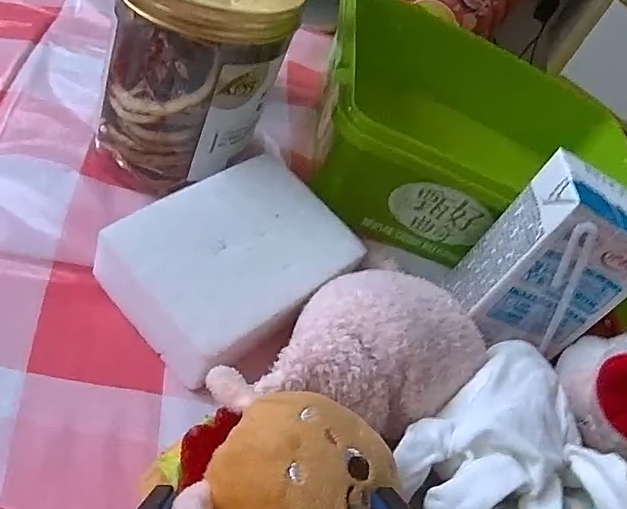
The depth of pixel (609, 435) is 10.0 in.
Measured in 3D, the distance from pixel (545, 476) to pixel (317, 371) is 3.6 in.
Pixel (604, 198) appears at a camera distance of 10.0 in.
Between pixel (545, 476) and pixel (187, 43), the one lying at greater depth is pixel (187, 43).
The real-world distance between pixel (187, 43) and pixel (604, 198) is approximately 7.4 in.
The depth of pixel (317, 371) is 7.6 in.
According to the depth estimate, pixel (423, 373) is 8.3 in from the camera.
